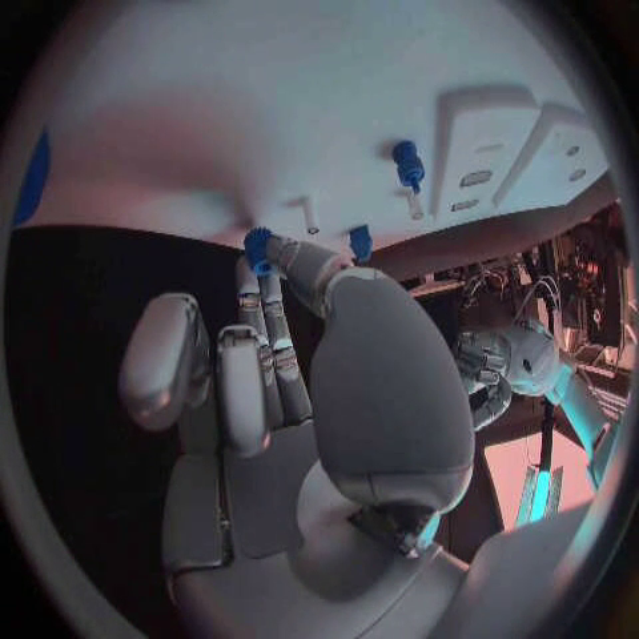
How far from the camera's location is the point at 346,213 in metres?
0.128

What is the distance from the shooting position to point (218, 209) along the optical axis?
0.296ft

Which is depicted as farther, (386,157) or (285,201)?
(285,201)

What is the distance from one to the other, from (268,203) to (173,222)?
0.201ft

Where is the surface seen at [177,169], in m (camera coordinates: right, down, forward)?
(-0.060, -0.053, 0.054)

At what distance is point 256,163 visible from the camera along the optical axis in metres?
0.068

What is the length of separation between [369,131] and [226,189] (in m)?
0.073

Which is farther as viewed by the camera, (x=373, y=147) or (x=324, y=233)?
(x=324, y=233)

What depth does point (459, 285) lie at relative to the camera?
111.0 centimetres

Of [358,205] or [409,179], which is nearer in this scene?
[409,179]

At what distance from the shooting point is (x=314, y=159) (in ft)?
0.240

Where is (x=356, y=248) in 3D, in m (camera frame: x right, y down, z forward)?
(0.038, -0.051, 0.155)

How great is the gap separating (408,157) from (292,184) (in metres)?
0.062

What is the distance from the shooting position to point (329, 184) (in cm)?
9.3

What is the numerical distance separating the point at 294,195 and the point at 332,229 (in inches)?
2.35

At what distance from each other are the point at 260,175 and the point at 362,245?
0.104 m

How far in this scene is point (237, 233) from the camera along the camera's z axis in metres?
0.120

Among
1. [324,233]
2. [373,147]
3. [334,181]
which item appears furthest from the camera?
[324,233]

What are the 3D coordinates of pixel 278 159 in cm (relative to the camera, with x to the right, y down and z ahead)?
(-1.7, -5.9, 6.9)

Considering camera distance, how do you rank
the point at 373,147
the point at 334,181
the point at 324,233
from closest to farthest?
the point at 373,147
the point at 334,181
the point at 324,233

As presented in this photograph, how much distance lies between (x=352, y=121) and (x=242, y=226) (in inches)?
3.53

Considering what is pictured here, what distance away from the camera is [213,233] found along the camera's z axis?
0.111m

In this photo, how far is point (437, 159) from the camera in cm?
7.1
